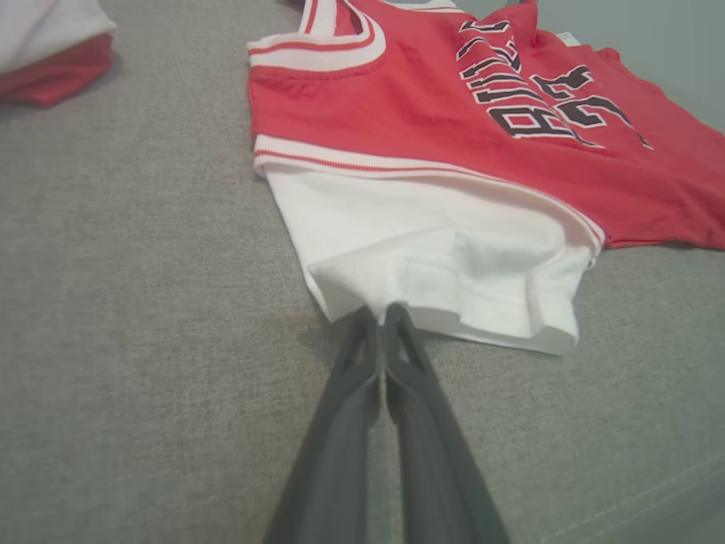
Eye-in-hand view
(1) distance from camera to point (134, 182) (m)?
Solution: ~0.138 m.
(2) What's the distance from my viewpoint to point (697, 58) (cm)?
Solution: ~81.2 cm.
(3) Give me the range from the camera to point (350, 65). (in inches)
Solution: ~7.8 in.
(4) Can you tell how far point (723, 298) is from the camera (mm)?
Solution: ~192 mm.
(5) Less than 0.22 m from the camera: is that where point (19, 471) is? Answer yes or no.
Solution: Yes.
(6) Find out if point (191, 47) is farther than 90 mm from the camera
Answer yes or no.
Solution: Yes.
